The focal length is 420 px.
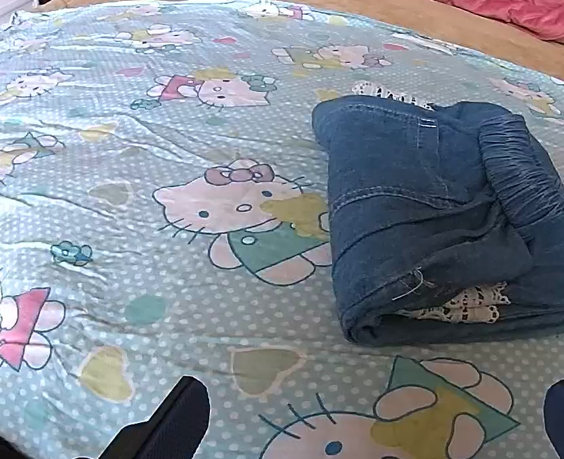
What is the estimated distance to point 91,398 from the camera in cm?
17.0

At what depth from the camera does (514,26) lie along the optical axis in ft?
2.398

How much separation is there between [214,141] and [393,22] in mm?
431

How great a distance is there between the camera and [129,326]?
0.646 feet

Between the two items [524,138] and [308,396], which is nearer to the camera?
[308,396]

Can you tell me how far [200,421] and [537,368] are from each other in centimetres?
16.9

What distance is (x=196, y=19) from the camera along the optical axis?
1.794ft

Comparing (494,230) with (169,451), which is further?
(494,230)

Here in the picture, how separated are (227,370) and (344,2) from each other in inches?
27.26

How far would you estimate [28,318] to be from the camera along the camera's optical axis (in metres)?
0.195

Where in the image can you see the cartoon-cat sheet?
[109, 243]

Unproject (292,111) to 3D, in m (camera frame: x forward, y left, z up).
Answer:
(0.352, -0.006, 0.101)

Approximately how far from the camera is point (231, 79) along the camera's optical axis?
39.3 cm

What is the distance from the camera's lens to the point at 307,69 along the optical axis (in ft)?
1.377

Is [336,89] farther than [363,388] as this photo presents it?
Yes

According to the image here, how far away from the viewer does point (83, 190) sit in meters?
0.269

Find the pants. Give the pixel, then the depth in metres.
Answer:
(463, 222), 0.190 metres

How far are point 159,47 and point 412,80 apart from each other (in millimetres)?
300

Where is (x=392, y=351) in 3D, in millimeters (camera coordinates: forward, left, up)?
(186, -51, -57)
